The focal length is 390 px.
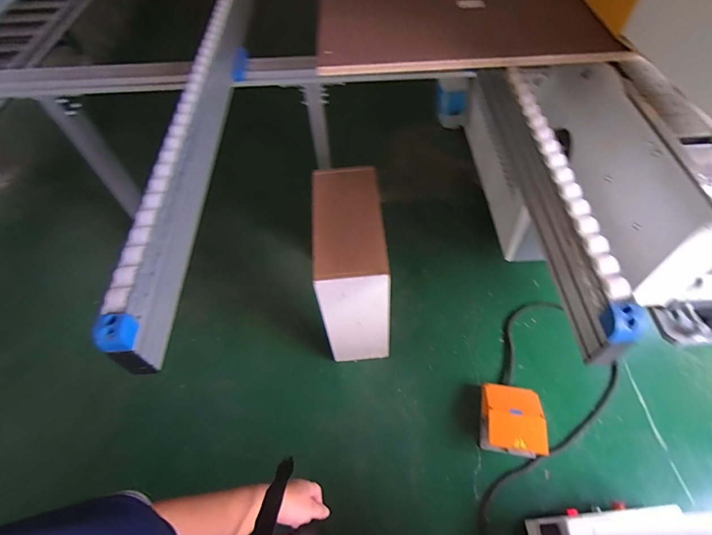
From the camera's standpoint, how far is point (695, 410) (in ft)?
4.156

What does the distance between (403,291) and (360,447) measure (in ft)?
2.052

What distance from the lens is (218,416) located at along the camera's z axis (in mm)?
1342

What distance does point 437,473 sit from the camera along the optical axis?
3.886ft

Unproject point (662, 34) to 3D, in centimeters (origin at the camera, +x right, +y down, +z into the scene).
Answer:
(61.1, -46.3, 76.9)

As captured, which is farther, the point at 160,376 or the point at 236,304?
the point at 236,304

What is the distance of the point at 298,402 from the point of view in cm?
136.6

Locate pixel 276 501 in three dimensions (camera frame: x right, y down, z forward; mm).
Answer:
(-98, 291, 477)

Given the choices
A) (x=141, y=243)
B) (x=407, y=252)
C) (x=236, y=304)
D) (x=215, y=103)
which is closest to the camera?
(x=141, y=243)

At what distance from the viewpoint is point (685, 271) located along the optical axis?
2.421 ft

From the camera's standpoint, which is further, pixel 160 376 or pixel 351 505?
pixel 160 376

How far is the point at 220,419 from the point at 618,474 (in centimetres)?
131.9

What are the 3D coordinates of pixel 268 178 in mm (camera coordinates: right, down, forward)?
(-375, -386, 1724)

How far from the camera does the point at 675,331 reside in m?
0.856

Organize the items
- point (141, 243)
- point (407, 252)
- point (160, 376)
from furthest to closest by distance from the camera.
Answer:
point (407, 252)
point (160, 376)
point (141, 243)

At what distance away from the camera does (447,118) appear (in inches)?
74.10

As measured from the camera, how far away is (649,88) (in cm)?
78.2

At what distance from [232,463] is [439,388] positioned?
73.3 centimetres

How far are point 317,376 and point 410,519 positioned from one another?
1.795 feet

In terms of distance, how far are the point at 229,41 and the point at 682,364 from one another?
6.065ft

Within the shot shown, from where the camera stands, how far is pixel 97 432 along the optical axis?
59.70 inches

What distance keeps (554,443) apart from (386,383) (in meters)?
0.578

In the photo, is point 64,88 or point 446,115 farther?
point 446,115
